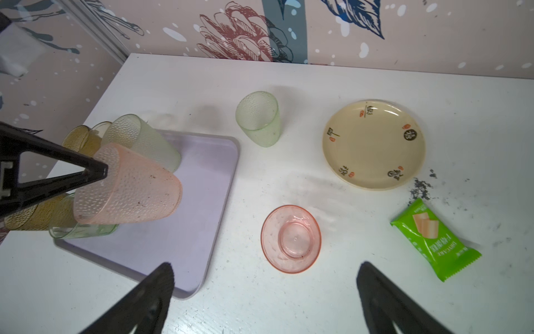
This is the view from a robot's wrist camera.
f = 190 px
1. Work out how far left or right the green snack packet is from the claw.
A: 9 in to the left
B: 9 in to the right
B: 9 in to the right
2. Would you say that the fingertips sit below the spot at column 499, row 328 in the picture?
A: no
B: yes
A: no
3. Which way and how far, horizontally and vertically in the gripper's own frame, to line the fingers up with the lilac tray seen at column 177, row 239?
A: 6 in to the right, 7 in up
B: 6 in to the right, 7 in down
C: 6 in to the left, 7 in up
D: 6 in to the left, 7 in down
D: 6 in to the left, 7 in down
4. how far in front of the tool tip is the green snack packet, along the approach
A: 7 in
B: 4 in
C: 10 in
B: 4 in
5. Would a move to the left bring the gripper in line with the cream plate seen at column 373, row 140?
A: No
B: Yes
A: No
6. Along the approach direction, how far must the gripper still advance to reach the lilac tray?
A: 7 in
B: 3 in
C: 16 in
A: 7 in
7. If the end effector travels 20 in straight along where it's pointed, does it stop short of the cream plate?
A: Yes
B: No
B: No
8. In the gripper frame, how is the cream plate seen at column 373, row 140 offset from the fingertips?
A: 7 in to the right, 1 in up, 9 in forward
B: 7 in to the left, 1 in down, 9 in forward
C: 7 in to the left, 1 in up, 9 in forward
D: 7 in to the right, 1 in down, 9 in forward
D: 7 in to the right, 1 in down, 9 in forward
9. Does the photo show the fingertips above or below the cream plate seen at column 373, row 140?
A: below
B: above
A: below
